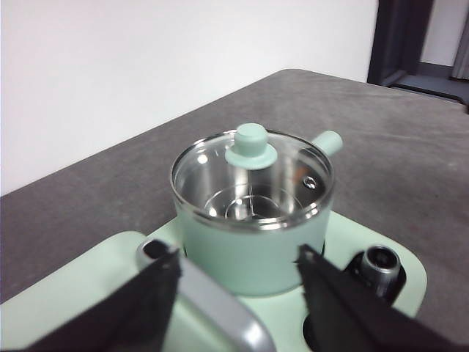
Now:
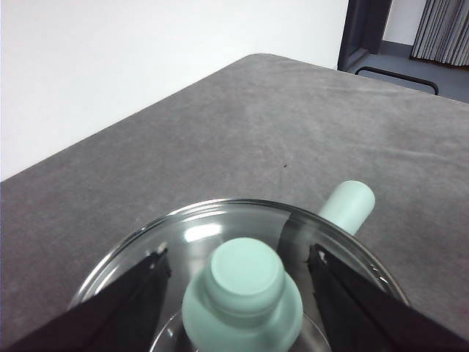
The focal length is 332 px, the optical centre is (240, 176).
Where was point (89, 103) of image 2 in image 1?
[162, 100]
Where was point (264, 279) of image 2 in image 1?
[258, 133]
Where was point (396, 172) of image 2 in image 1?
[385, 149]
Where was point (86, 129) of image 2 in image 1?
[159, 119]
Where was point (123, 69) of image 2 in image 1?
[186, 77]
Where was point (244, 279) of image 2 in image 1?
[250, 133]
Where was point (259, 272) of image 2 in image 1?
[257, 131]
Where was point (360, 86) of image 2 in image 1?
[371, 92]
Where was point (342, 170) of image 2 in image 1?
[343, 147]
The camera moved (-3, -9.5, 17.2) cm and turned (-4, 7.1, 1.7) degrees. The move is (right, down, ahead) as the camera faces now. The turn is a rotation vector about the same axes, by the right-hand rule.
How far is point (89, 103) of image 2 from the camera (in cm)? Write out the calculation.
Match in image 1: (162, 100)
Lens distortion: small
Without the rotation = (162, 100) rotated by (4, -7.1, -1.7) degrees = (112, 75)
Disparity in y = 75 - 103 = -28 px
Pixels from centre = 75 - 176 = -101 px
Depth = (focal length * move down - pixels from centre * move ahead) / disparity = (332 * (-9.5) - (-101) * 17.2) / (-28) = (-3154 - (-1737.2)) / (-28) = -1416.8 / (-28) = 50.6 cm
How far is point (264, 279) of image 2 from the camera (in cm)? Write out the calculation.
Match in image 1: (258, 133)
Lens distortion: small
Without the rotation = (258, 133) rotated by (4, -7.1, -1.7) degrees = (215, 109)
Disparity in y = 109 - 279 = -170 px
Pixels from centre = 109 - 176 = -67 px
Depth = (focal length * move down - pixels from centre * move ahead) / disparity = (332 * (-9.5) - (-67) * 17.2) / (-170) = (-3154 - (-1152.4)) / (-170) = -2001.6 / (-170) = 11.8 cm
